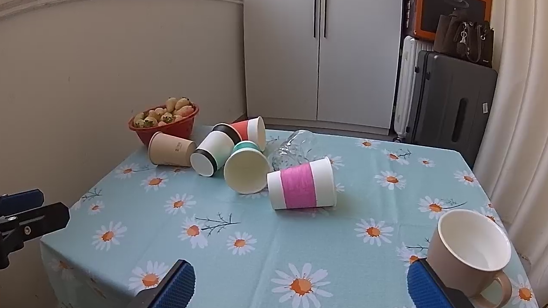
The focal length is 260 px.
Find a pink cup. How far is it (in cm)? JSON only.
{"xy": [301, 184], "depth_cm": 36.0}
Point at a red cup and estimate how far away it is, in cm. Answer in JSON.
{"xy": [251, 128], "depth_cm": 51.0}
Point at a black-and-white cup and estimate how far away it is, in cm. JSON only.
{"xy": [213, 153], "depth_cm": 45.0}
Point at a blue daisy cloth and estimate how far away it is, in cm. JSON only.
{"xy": [303, 240], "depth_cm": 34.4}
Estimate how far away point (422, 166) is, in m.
0.514
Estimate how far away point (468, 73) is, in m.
0.933
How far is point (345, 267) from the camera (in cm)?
30.6
